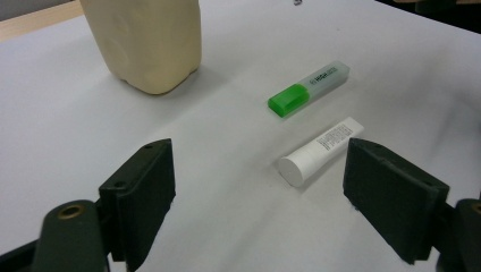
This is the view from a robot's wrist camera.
How wide does the highlighter measure? Tell me briefly.
Around 27 mm, I'd say.
what is distance of the tube to the camera
Tell me briefly.
210 mm.
Can you tell how far the cup is from the camera? Tell me briefly.
About 212 mm.
